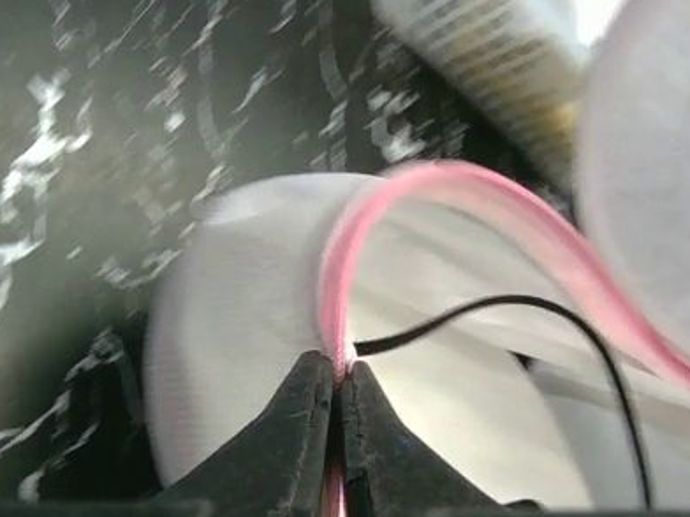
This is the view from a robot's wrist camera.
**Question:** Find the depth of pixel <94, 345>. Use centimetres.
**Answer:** 30.4 cm

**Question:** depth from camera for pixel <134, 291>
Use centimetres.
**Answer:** 32.1 cm

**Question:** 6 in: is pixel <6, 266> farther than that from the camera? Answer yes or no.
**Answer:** yes

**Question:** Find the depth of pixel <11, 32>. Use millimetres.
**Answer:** 320 mm

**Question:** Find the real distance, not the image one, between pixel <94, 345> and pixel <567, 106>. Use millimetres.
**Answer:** 285 mm

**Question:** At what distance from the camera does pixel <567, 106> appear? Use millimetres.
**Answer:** 430 mm

